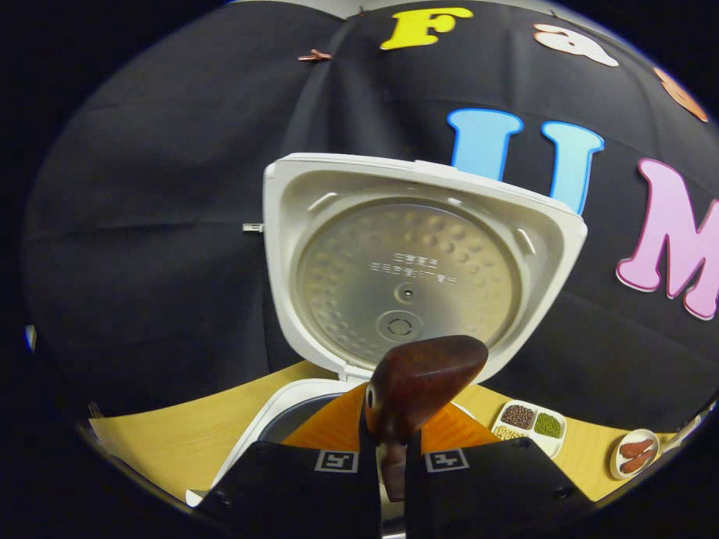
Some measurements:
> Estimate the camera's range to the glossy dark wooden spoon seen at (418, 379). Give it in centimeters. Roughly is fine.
~7 centimeters
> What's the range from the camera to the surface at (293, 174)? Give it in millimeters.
~149 millimeters
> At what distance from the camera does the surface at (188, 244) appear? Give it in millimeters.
~650 millimeters
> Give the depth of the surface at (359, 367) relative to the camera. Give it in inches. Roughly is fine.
~9 inches
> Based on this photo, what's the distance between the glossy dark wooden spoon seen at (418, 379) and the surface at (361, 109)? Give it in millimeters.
~746 millimeters
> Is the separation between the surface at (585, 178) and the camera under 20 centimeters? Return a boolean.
false
